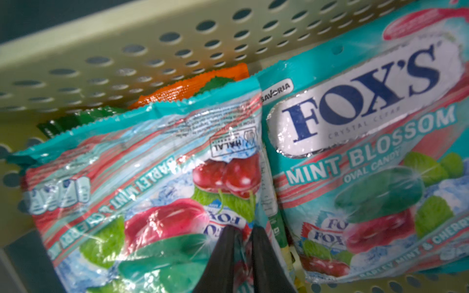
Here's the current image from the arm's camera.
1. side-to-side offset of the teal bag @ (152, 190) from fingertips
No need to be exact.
left 2 inches
